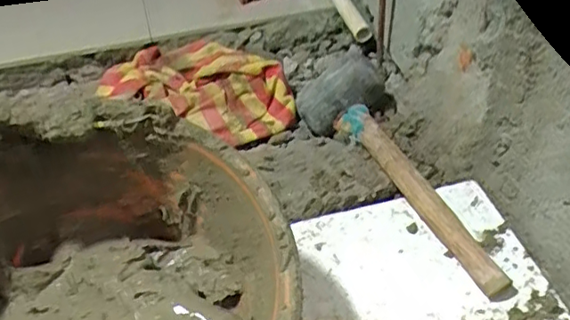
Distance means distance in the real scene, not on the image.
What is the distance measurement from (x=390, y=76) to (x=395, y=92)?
0.136 ft

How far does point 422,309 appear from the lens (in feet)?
1.589

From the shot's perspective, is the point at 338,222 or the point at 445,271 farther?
the point at 338,222

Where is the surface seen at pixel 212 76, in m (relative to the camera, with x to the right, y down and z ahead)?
(-0.087, -0.101, 0.690)

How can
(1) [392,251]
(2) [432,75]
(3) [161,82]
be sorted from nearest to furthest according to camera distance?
(1) [392,251] → (2) [432,75] → (3) [161,82]

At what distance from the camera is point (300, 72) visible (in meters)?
0.752

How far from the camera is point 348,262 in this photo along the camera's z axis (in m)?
0.529

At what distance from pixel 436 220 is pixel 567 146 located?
129 millimetres

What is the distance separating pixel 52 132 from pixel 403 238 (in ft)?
1.061

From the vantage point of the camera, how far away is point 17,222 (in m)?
0.473

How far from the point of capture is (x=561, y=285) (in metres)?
0.498

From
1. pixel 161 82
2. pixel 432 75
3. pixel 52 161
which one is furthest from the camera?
pixel 161 82

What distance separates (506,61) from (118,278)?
1.205 feet

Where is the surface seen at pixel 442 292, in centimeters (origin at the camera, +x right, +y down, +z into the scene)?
(13.6, 11.5, 49.4)

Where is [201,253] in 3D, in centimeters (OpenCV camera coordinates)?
(-6.8, 7.7, 46.9)

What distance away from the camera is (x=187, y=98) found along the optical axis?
680 millimetres

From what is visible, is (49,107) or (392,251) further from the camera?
(392,251)

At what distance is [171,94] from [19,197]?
27.1 cm

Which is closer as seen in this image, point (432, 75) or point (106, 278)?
point (106, 278)

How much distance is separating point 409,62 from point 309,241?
0.248 m

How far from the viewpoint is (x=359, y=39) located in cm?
72.8

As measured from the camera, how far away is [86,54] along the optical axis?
0.721 meters

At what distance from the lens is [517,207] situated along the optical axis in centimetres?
53.6
